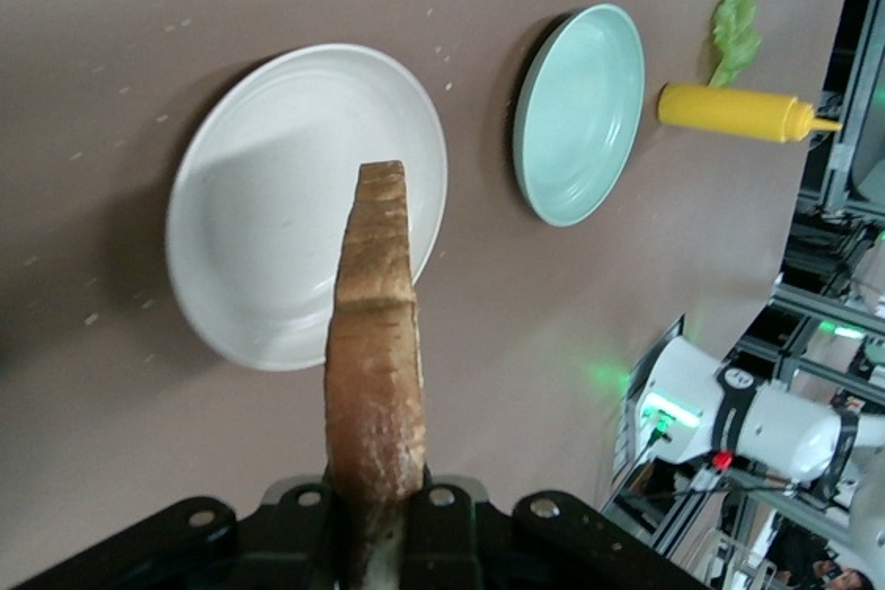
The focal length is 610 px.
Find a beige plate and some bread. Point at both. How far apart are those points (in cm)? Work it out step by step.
Beige plate: pixel (250, 245), depth ≈ 36.2 cm
Bread: pixel (378, 339), depth ≈ 12.1 cm
Gap in the image plane ≈ 9.3 cm
Depth gap = 36.2 - 12.1 = 24.1 cm
Straight-line distance = √(gap in the image plane² + depth gap²) = √(9.3² + 24.1²) = 25.8 cm
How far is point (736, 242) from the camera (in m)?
1.126
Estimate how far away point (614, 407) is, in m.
0.897
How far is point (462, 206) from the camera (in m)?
0.501
